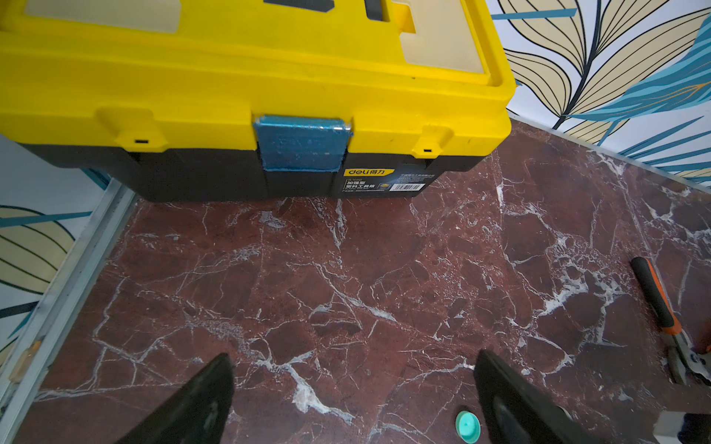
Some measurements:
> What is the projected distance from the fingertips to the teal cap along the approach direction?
3.5in
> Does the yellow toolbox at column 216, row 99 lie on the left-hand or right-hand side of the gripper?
left
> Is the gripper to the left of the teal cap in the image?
yes
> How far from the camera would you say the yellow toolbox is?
6.0in
